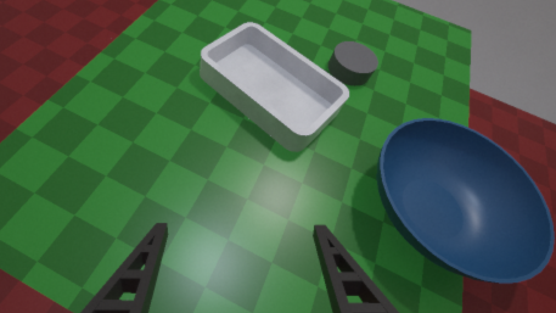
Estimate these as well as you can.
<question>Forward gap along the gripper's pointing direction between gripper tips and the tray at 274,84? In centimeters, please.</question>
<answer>I'd say 27.7 centimeters.</answer>
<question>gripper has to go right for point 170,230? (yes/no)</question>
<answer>no</answer>
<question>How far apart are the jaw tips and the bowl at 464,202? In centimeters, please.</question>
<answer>The bowl at 464,202 is 31.0 centimeters away.</answer>
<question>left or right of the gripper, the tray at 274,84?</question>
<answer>Right, judging by the image.</answer>
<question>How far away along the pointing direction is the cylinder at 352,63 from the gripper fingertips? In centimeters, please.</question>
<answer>Approx. 29.8 centimeters.</answer>
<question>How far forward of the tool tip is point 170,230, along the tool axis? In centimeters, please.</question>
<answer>11.6 centimeters or so.</answer>
